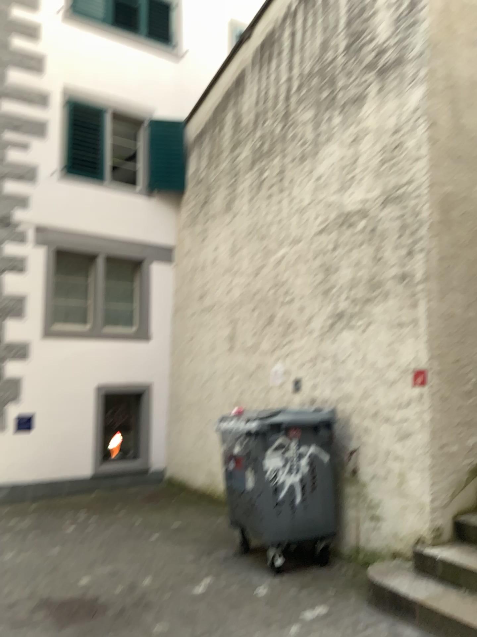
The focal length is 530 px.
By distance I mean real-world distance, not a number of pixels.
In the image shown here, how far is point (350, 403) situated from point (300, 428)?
53 centimetres

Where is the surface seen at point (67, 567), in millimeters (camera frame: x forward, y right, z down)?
(4840, -1563, 2269)

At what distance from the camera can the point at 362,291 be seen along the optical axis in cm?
468

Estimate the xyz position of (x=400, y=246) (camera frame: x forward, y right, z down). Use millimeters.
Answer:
(4344, 1306, -571)

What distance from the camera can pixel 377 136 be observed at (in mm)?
4746

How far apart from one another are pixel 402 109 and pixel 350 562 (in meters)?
3.78

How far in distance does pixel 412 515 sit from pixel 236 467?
1.61 metres

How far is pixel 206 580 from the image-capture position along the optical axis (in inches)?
169

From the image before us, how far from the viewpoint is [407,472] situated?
13.2ft

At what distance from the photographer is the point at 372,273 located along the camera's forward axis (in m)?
4.57

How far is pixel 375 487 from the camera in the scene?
4316 mm

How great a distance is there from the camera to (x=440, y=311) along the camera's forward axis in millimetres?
4035

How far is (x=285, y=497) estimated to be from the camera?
14.5 feet

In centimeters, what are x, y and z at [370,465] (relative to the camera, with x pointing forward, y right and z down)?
(441, 108, 122)

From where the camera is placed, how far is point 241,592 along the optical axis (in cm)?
403

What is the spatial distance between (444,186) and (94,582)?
430cm

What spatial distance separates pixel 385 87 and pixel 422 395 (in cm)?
270
